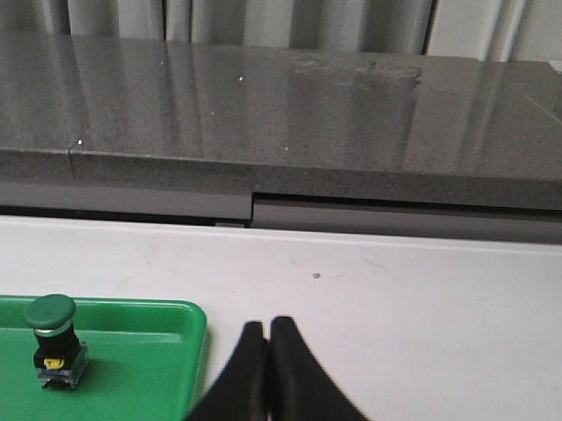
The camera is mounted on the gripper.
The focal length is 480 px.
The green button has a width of 3.6 centimetres.
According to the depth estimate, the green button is 38.5 centimetres from the camera.
